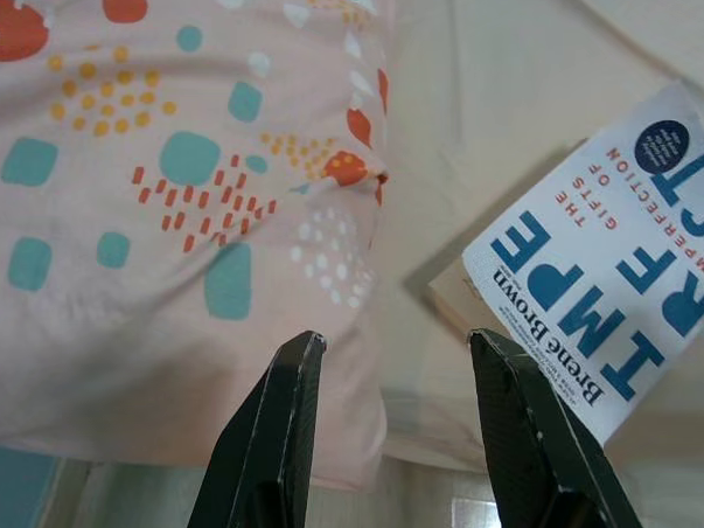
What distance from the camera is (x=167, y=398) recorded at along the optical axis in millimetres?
232

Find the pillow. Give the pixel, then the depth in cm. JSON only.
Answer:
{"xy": [162, 178], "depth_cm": 23.1}

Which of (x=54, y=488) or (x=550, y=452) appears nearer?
(x=550, y=452)

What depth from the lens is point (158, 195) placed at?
22.8 centimetres

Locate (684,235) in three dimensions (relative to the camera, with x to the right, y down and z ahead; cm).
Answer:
(22.8, -2.0, 31.8)

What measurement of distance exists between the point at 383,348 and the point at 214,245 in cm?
14.4

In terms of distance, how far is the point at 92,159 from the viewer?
8.92 inches

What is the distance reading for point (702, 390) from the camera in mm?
298

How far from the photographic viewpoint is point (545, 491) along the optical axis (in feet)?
0.22

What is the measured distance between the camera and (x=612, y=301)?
0.30m

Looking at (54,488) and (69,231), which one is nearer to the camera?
(69,231)

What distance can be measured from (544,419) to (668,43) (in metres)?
0.49

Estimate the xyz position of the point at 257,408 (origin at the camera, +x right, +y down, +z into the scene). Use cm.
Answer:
(-1.6, 2.4, 7.9)

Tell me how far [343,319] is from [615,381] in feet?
0.59

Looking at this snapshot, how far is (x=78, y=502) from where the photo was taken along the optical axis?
2.308ft

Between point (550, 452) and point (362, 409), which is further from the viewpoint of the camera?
point (362, 409)

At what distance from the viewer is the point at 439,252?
34.3 cm

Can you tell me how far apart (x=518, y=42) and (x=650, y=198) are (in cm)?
20.0
